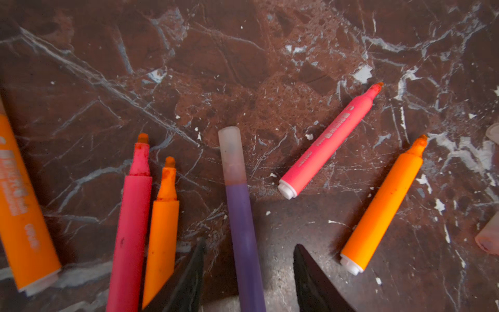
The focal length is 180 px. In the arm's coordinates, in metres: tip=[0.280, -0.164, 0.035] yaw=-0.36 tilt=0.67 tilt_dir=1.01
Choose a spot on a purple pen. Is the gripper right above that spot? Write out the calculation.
Purple pen: at (243, 229)
Going straight down, the gripper lands at: (243, 247)
Offset right in the image ≈ 0.001 m
Offset up in the image ≈ 0.010 m
Image right, in the arm's axes = (cos(yaw), sin(yaw)) = (cos(-0.36), sin(-0.36)) = (0.936, -0.352)
Image up, in the arm's axes = (-sin(yaw), cos(yaw)) = (0.352, 0.936)
Move = offset right × image right + offset up × image up = 0.001 × (0.936, -0.352) + 0.010 × (0.352, 0.936) = (0.004, 0.009) m
Goal = tip + move = (0.280, -0.164) + (0.004, 0.009) = (0.284, -0.155) m
Distance to move = √(0.004² + 0.009²) = 0.010 m
Lined up (within 0.02 m)? 0.010 < 0.02, so yes
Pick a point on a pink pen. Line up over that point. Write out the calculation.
Pink pen: at (132, 216)
Going straight down, the gripper lands at: (243, 247)
Offset right in the image ≈ -0.065 m
Offset up in the image ≈ 0.019 m
Image right, in the arm's axes = (cos(yaw), sin(yaw)) = (cos(-0.36), sin(-0.36)) = (0.936, -0.352)
Image up, in the arm's axes = (-sin(yaw), cos(yaw)) = (0.352, 0.936)
Move = offset right × image right + offset up × image up = -0.065 × (0.936, -0.352) + 0.019 × (0.352, 0.936) = (-0.054, 0.041) m
Goal = tip + move = (0.280, -0.164) + (-0.054, 0.041) = (0.226, -0.123) m
Distance to move = √((-0.054)² + 0.041²) = 0.068 m
Already lined up (within 0.02 m)? 0.068 ≥ 0.02, so no
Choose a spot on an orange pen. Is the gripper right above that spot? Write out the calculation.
Orange pen: at (162, 229)
Going straight down, the gripper lands at: (243, 247)
Offset right in the image ≈ -0.048 m
Offset up in the image ≈ 0.012 m
Image right, in the arm's axes = (cos(yaw), sin(yaw)) = (cos(-0.36), sin(-0.36)) = (0.936, -0.352)
Image up, in the arm's axes = (-sin(yaw), cos(yaw)) = (0.352, 0.936)
Move = offset right × image right + offset up × image up = -0.048 × (0.936, -0.352) + 0.012 × (0.352, 0.936) = (-0.041, 0.028) m
Goal = tip + move = (0.280, -0.164) + (-0.041, 0.028) = (0.239, -0.136) m
Distance to move = √((-0.041)² + 0.028²) = 0.050 m
Lined up (within 0.02 m)? 0.050 ≥ 0.02, so no
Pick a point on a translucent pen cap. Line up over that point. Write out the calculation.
Translucent pen cap: at (231, 154)
Going straight down, the gripper lands at: (243, 247)
Offset right in the image ≈ -0.008 m
Offset up in the image ≈ 0.055 m
Image right, in the arm's axes = (cos(yaw), sin(yaw)) = (cos(-0.36), sin(-0.36)) = (0.936, -0.352)
Image up, in the arm's axes = (-sin(yaw), cos(yaw)) = (0.352, 0.936)
Move = offset right × image right + offset up × image up = -0.008 × (0.936, -0.352) + 0.055 × (0.352, 0.936) = (0.012, 0.054) m
Goal = tip + move = (0.280, -0.164) + (0.012, 0.054) = (0.292, -0.110) m
Distance to move = √(0.012² + 0.054²) = 0.055 m
Already lined up (within 0.02 m)? 0.055 ≥ 0.02, so no
